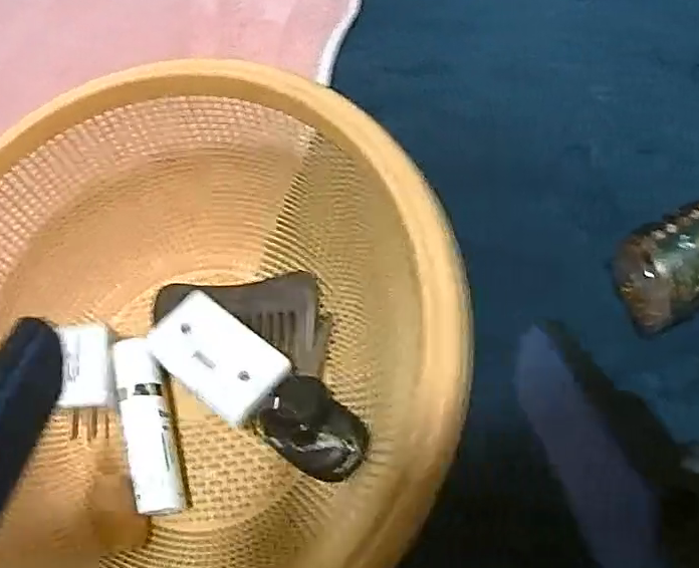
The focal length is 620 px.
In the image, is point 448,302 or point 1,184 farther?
point 1,184

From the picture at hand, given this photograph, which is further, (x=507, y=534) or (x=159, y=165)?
(x=159, y=165)

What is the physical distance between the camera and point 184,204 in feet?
1.106

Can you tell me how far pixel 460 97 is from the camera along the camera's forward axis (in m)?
0.348

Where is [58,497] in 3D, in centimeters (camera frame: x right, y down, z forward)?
(-15.4, 12.4, 29.9)

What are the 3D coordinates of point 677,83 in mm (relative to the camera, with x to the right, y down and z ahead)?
(196, -107, 312)

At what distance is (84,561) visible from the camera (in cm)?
27.2

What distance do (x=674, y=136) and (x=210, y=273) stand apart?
0.272 metres

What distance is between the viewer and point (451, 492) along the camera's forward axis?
265 mm

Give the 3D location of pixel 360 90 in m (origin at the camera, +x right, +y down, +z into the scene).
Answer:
(0.008, -0.119, 0.368)

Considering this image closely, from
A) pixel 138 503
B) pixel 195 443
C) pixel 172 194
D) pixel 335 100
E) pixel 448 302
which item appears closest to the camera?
pixel 448 302

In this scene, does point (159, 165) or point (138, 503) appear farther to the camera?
point (159, 165)

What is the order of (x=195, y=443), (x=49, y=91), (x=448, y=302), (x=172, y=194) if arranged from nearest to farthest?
(x=448, y=302), (x=195, y=443), (x=172, y=194), (x=49, y=91)

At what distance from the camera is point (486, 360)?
0.285 m

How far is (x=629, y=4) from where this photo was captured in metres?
0.343

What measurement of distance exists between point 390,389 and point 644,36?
26.4 centimetres

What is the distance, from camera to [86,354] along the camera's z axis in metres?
0.310

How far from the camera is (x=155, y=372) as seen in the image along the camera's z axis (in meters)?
0.302

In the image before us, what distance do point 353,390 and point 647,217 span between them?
17.0 cm

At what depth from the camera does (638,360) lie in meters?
0.265

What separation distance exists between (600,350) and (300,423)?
141 mm

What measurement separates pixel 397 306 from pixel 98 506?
0.624 ft

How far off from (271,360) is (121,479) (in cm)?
10.3
